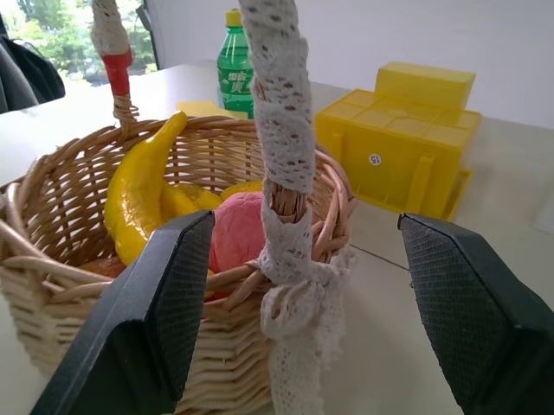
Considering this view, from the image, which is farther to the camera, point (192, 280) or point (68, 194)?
point (68, 194)

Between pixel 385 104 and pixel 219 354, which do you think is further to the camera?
pixel 385 104

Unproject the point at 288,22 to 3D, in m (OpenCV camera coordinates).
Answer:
(0.004, -0.051, 0.093)

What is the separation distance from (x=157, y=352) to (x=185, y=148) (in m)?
0.254

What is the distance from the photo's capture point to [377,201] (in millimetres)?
366

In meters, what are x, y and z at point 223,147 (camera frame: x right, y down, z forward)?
(-0.043, -0.052, 0.300)

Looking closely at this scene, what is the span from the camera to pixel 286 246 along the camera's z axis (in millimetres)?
118

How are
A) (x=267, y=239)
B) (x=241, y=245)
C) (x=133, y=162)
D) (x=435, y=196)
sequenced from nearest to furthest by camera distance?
(x=267, y=239), (x=241, y=245), (x=133, y=162), (x=435, y=196)

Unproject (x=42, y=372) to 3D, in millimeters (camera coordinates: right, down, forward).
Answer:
(-129, 93, 190)

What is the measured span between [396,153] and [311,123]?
0.836 ft

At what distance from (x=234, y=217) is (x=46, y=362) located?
0.408ft

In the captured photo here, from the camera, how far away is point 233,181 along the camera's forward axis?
0.313 m

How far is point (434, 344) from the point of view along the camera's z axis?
0.081m

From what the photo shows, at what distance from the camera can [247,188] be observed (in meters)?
0.278

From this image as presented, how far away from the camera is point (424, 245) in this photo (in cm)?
8.9

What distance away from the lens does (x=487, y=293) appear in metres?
0.062

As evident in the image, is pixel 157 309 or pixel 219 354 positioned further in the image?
pixel 219 354

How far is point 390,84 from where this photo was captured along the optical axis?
412mm

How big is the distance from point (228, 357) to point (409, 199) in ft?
0.862

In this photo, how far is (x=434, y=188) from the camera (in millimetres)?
331

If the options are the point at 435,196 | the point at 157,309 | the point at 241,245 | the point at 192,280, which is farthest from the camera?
the point at 435,196

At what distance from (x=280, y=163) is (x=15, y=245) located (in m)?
0.117

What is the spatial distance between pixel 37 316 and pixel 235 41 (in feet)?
1.197
